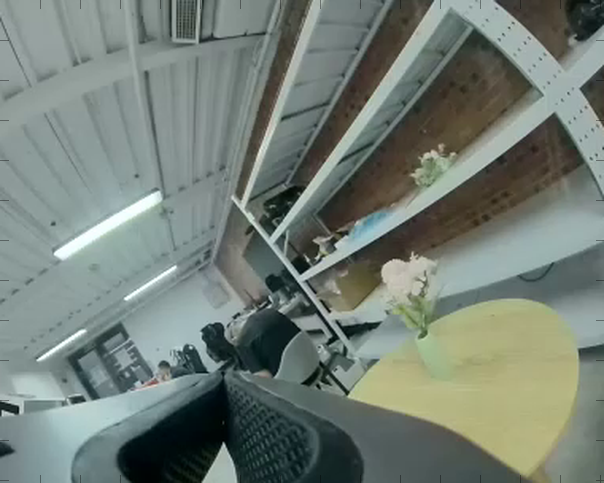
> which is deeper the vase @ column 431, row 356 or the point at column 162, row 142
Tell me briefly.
Probably the point at column 162, row 142.
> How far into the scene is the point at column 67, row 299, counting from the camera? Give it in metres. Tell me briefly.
2.61 m from the camera.
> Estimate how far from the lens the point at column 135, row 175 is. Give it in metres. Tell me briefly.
Roughly 2.06 m.
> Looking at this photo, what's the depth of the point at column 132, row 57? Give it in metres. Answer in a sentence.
That's 0.99 m.
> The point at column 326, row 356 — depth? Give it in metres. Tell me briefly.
Somewhere near 2.29 m.
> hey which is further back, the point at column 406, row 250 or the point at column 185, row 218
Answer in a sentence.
I think the point at column 185, row 218.
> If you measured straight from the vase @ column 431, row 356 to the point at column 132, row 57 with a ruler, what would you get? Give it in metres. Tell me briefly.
Just about 1.88 m.
